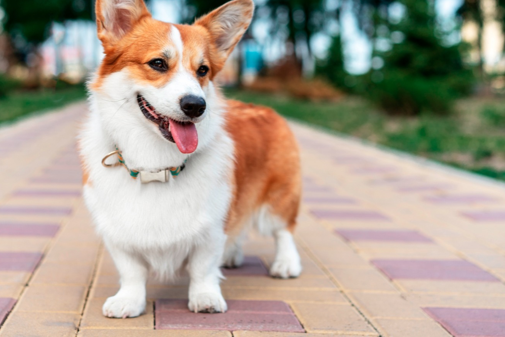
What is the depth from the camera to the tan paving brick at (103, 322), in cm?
254.3
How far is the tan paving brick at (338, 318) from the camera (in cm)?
261.2
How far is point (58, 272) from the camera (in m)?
3.14
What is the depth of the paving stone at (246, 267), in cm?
339.5
